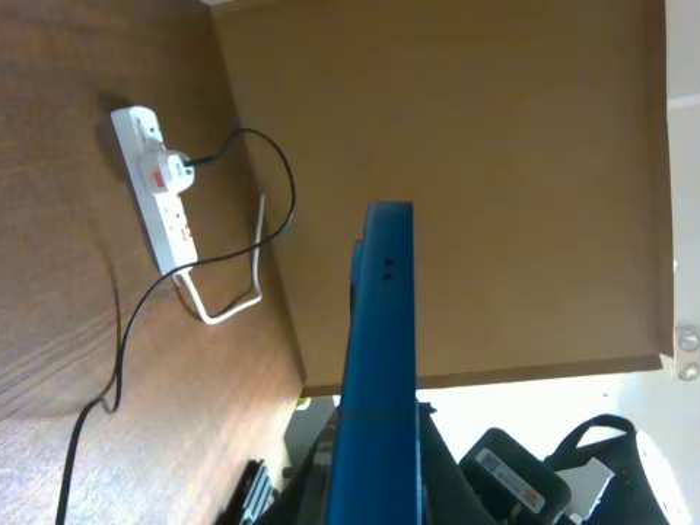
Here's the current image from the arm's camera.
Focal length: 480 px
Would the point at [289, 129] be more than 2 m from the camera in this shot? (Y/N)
N

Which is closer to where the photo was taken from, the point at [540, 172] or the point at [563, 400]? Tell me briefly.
The point at [540, 172], it seems.

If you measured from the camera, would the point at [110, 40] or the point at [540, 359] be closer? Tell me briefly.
Looks like the point at [110, 40].

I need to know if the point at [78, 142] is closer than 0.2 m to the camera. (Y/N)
N

